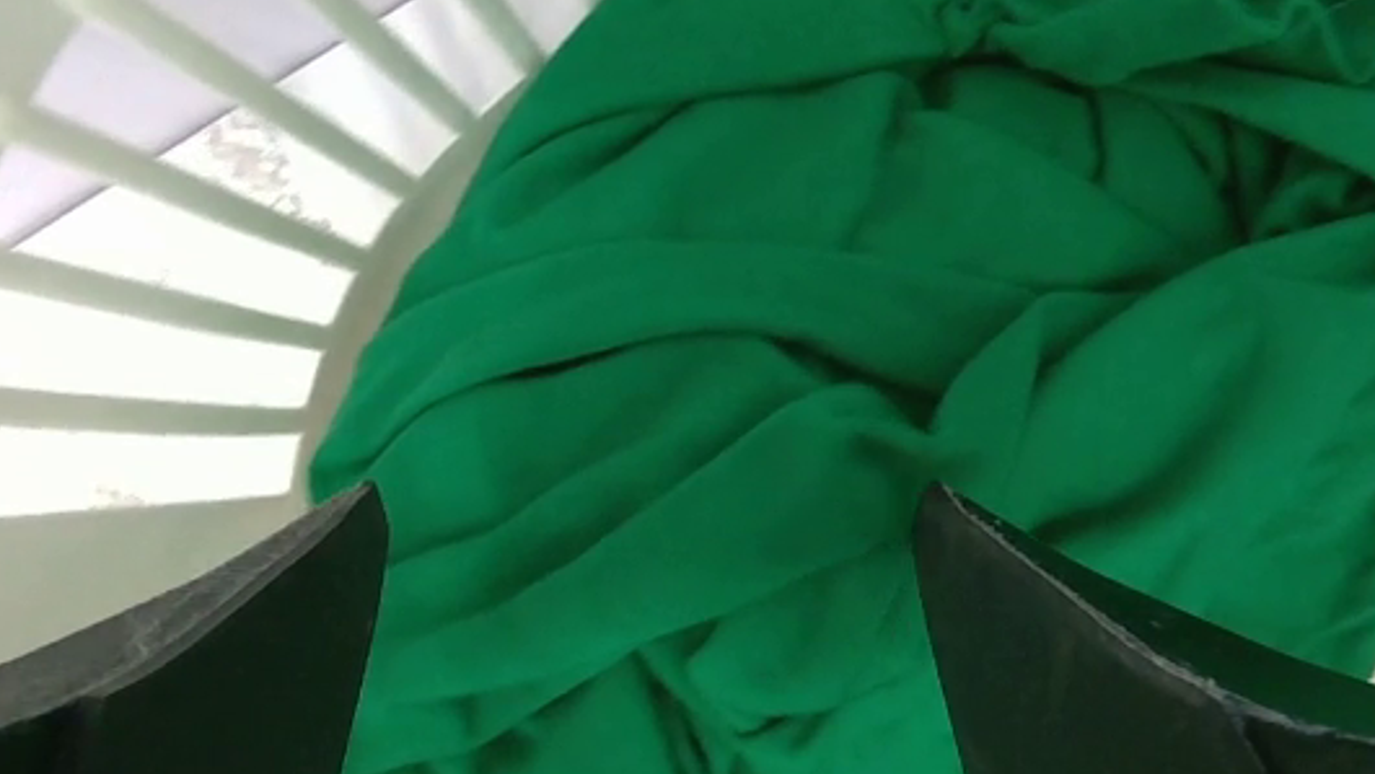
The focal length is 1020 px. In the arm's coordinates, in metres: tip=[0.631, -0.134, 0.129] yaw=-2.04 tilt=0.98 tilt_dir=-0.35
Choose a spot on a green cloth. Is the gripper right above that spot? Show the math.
Green cloth: pixel (1029, 159)
Where the gripper would land: (669, 511)
Gap right in the image ≈ 0.065 m
Gap up in the image ≈ 0.066 m
Image right, in the arm's axes = (cos(yaw), sin(yaw)) = (cos(-2.04), sin(-2.04)) = (-0.452, -0.892)
Image up, in the arm's axes = (-sin(yaw), cos(yaw)) = (0.892, -0.452)
Move = gap right × image right + gap up × image up = 0.065 × (-0.452, -0.892) + 0.066 × (0.892, -0.452) = (0.029, -0.088) m
Goal = tip + move = (0.631, -0.134) + (0.029, -0.088) = (0.660, -0.222) m
Length of the move = √(0.029² + (-0.088)²) = 0.093 m
Lined up (within 0.02 m)? 0.093 ≥ 0.02, so no
